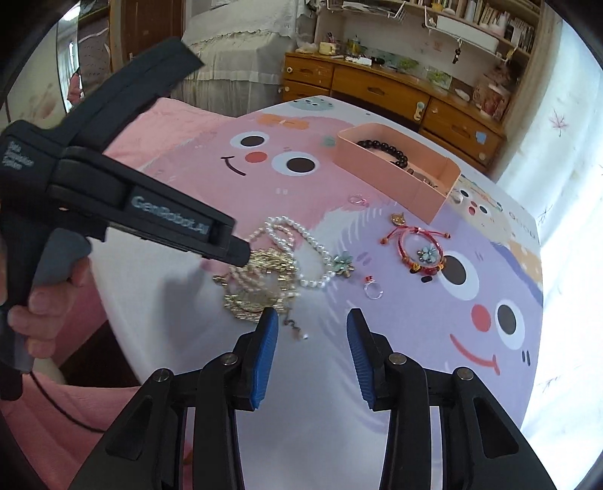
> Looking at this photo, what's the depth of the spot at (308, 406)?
It's about 5.9 inches away.
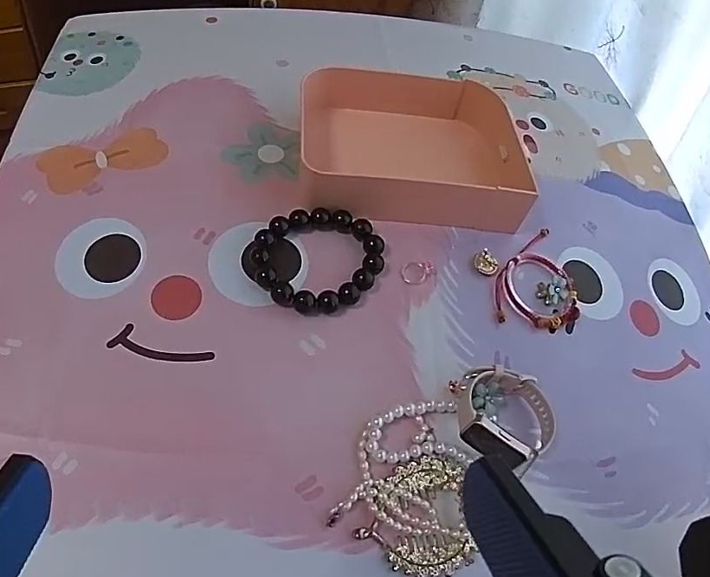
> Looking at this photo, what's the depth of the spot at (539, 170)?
It's about 18.4 inches away.
